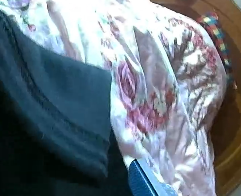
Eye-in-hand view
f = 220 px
distance from the pink floral bedspread at (157, 70) to the spot at (99, 64) = 26.3 cm
nearer the camera, the pink floral bedspread at (157, 70) or the spot at (74, 38) = the spot at (74, 38)
the spot at (183, 167) / the spot at (187, 8) distance = 130.1 cm
